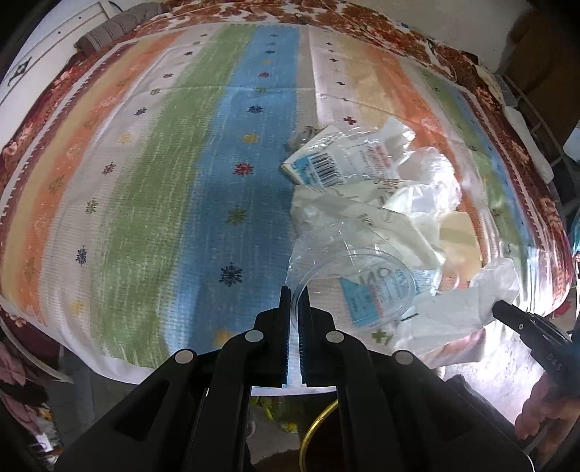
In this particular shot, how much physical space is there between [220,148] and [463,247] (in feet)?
1.003

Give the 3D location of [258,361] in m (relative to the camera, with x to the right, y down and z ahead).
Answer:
(-0.012, 0.042, 0.069)

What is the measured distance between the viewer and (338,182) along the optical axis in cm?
21.0

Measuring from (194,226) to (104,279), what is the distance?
121mm

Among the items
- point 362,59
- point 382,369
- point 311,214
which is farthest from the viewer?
point 362,59

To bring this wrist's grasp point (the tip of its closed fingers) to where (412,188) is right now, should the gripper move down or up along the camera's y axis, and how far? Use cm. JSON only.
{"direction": "up", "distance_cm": 7.4}

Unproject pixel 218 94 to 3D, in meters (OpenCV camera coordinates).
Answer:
(-0.119, -0.231, 0.285)

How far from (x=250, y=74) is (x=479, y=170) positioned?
1.669 feet

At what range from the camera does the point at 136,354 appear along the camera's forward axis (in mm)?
162

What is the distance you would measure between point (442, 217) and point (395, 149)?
9.5 cm

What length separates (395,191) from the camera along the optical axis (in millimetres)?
151

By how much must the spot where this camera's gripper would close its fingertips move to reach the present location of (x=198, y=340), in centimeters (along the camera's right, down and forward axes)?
(-8.5, 5.6, 4.2)

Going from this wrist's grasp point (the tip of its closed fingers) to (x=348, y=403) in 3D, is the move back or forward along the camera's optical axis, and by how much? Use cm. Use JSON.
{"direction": "back", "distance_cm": 8.3}

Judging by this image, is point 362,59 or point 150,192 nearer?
point 150,192

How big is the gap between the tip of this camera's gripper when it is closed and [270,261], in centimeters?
8.1

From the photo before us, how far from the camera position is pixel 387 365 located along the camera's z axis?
2.52 inches

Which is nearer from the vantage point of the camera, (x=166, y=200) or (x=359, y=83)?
(x=166, y=200)

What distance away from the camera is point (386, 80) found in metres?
0.384

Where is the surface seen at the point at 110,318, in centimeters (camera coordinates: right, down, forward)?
(-18.8, 8.0, 16.1)

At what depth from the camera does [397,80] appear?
0.402 metres

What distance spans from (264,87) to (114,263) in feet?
1.100

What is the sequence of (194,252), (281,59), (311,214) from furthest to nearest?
1. (281,59)
2. (194,252)
3. (311,214)

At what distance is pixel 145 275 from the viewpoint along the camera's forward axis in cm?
18.2

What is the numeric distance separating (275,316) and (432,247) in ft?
0.412

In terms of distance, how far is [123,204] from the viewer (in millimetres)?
200

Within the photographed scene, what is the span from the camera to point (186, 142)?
244 millimetres

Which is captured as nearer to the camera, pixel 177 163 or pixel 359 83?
pixel 177 163
